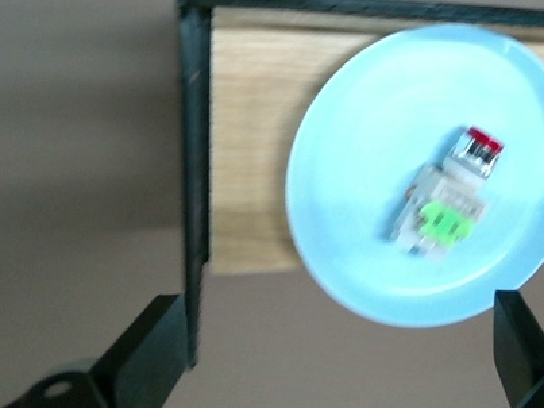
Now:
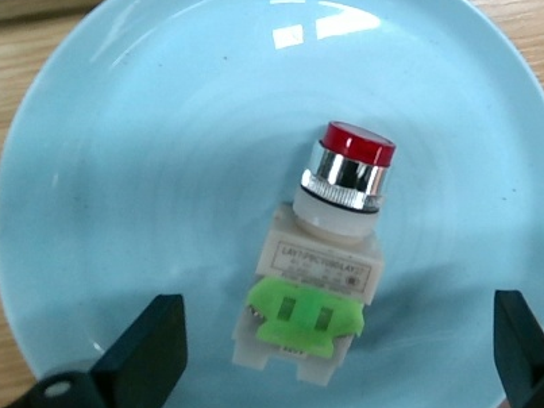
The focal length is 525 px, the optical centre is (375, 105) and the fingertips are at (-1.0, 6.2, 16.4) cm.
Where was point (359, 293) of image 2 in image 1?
[474, 219]
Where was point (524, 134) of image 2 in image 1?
out of view
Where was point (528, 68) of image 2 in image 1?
out of view
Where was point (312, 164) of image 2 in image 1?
[458, 146]
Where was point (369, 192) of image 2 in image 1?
[489, 167]
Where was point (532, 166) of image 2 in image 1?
out of view
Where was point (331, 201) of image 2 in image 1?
[468, 168]
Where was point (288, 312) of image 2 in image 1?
[438, 221]
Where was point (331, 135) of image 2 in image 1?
[475, 133]
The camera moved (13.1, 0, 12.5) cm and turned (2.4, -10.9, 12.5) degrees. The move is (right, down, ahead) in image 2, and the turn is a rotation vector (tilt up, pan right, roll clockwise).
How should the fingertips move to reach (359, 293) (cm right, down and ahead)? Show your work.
In image 1: (474, 219)
Lens distortion: small
Without the rotation = (474, 219) rotated by (-2.4, 10.9, -12.5) degrees = (611, 213)
Disparity in x = 611 - 359 = 252 px
Pixels from centre = 611 - 375 = 236 px
Depth = (focal length · move right - pixels from centre · move ahead) / disparity = (525 · 13.1 - 236 · 12.5) / 252 = (6877.5 - 2950) / 252 = 3927.5 / 252 = 15.6 cm
Right of the camera = (x - centre x) · depth / focal length = (359 - 375) · 15.6 / 525 = -0.5 cm
Down from the camera = (y - centre y) · depth / focal length = (293 - 105) · 15.6 / 525 = 5.6 cm
Offset = (right, down, depth) - fingertips = (-0.5, 5.6, 15.6) - (-1.0, 6.2, 16.4) = (0.5, -0.6, -0.8) cm
Would the fingertips close on that exact spot? yes
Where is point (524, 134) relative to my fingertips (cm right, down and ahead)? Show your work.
In image 1: out of view, so can't triangulate
Estimated depth ≈ 18.3 cm
Right of the camera = (x - centre x) · depth / focal length = (524 - 375) · 18.3 / 525 = 5.2 cm
Down from the camera = (y - centre y) · depth / focal length = (134 - 105) · 18.3 / 525 = 1.0 cm
Offset = (right, down, depth) - fingertips = (5.2, 1.0, 18.3) - (-1.0, 6.2, 16.4) = (6.2, -5.2, 1.9) cm
Would the fingertips close on that exact spot? no
